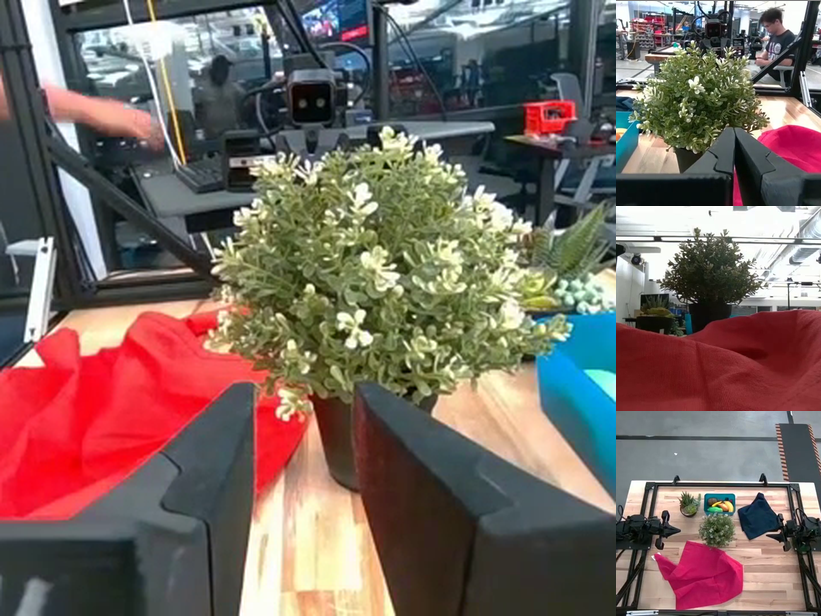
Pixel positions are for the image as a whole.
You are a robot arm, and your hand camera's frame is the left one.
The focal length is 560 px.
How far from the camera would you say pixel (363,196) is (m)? 0.279
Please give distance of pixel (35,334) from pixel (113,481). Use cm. 38.6
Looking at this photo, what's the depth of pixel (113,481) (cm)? 37.0
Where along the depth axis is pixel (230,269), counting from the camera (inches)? 12.0
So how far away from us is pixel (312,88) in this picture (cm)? 55.8
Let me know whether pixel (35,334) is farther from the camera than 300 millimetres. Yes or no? Yes.
